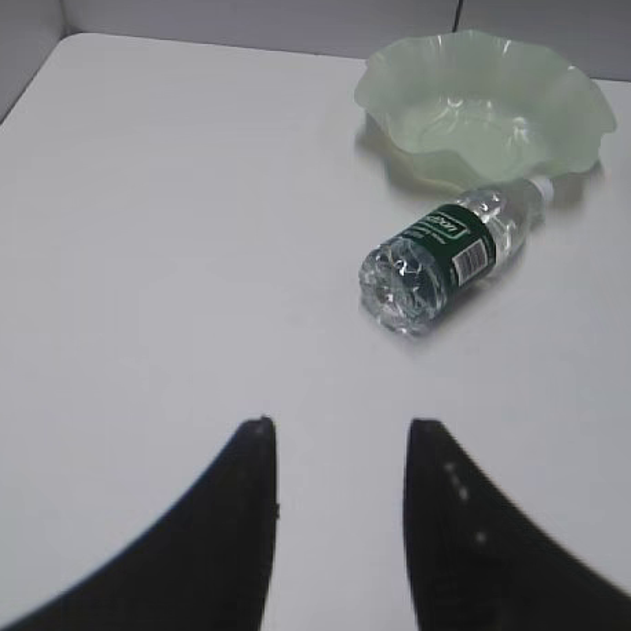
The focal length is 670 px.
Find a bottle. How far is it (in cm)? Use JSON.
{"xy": [444, 254], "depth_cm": 43.4}
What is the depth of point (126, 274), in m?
0.484
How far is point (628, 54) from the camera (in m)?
0.688
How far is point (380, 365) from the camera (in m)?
0.443
